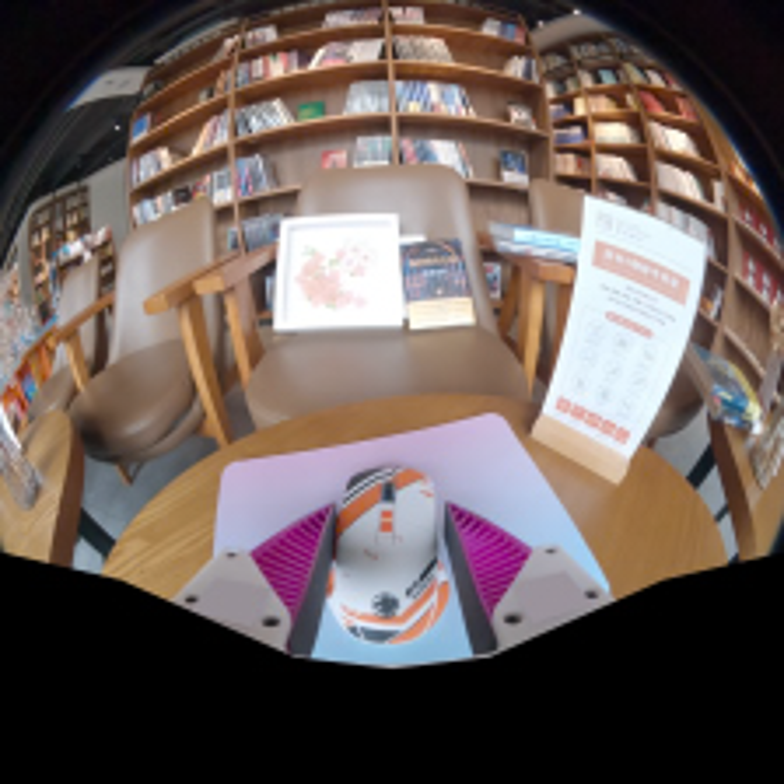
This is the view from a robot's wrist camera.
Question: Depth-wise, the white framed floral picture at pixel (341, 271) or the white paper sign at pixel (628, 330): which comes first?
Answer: The white paper sign.

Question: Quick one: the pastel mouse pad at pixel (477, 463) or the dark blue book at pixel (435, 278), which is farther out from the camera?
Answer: The dark blue book.

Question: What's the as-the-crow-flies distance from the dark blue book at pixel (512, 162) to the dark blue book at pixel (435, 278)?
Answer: About 1.327 meters.

